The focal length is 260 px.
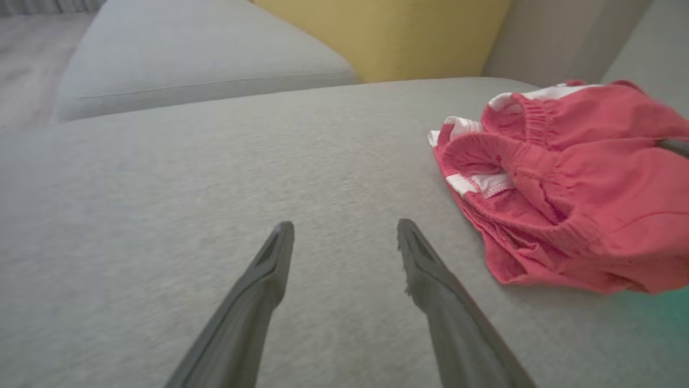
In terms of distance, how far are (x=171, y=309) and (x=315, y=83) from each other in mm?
498

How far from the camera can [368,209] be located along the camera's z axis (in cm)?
17.8

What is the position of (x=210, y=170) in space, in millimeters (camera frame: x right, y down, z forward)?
(-97, -25, 191)

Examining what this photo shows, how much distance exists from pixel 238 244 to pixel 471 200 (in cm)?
14.9

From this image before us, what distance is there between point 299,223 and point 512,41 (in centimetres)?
72.5

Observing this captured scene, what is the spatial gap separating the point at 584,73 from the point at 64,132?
894 millimetres

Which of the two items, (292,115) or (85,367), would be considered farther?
(292,115)

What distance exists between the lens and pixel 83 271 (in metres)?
0.13

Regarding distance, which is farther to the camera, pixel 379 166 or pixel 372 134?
pixel 372 134

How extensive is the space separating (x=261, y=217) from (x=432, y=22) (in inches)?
21.34

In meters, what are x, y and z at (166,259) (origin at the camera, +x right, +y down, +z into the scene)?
(-0.094, 0.029, 0.137)

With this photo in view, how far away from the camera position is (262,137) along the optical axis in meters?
0.23

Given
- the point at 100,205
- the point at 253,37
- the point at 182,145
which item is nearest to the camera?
the point at 100,205

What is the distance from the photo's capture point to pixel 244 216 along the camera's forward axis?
163 mm

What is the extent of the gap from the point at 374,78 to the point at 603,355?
603 mm

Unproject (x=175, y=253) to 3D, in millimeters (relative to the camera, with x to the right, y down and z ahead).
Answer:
(-91, 26, 140)

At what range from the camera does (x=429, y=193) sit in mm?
196

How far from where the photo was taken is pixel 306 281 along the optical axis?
13.8 cm

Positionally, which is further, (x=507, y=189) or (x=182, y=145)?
(x=182, y=145)

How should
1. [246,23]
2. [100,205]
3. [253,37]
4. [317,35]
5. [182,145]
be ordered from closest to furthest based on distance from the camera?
[100,205] → [182,145] → [253,37] → [246,23] → [317,35]

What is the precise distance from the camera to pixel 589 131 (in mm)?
173

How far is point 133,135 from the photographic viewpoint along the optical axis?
0.22 metres

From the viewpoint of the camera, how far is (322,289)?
0.14m
